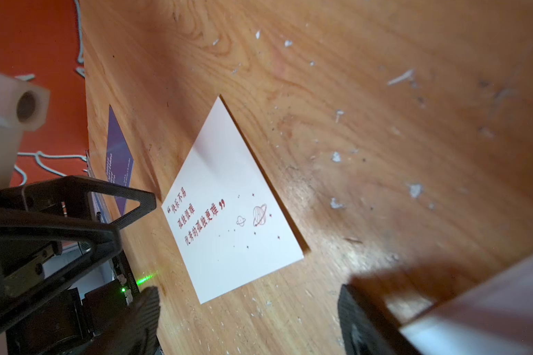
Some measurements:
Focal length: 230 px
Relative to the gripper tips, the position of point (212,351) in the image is lower.
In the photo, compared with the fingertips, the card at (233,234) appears higher.
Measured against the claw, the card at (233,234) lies left.
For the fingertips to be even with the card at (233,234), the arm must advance 5.6 cm.
